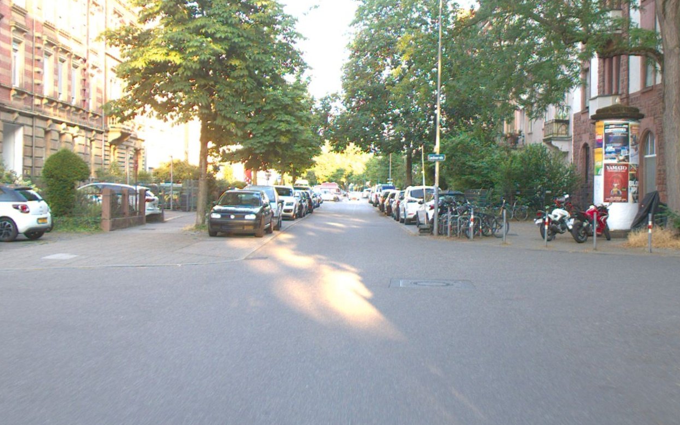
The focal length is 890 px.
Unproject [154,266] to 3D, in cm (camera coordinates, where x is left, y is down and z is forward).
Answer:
(358, 99, 1735)

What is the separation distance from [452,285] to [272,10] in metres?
18.2

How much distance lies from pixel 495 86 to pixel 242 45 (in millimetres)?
8575

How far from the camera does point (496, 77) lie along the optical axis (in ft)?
95.6

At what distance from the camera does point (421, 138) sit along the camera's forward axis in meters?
55.3

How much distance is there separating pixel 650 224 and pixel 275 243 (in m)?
10.3

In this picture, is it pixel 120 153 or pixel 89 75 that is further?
pixel 120 153

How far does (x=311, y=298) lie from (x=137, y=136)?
5215cm

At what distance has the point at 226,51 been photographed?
2841 centimetres

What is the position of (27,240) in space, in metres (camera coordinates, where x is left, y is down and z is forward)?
(8.25, 0.69, 23.75)

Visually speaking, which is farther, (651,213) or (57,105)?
(57,105)

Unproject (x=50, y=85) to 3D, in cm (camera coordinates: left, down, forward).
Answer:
(1423, -598, 4407)

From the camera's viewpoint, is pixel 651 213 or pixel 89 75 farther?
pixel 89 75

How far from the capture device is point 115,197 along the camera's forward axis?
32.3 meters

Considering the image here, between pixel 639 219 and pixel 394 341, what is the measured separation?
20.7 metres

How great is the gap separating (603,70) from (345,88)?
21365 mm

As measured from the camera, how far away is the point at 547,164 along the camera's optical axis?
43.4 meters

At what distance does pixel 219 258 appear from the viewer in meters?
20.1

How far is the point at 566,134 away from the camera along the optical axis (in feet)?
161

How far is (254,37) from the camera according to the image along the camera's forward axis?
30141 millimetres

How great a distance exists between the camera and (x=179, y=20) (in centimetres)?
3017

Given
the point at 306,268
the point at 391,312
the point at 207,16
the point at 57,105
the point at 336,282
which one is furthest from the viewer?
the point at 57,105

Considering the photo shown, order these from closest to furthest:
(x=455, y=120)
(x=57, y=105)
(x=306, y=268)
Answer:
(x=306, y=268), (x=57, y=105), (x=455, y=120)
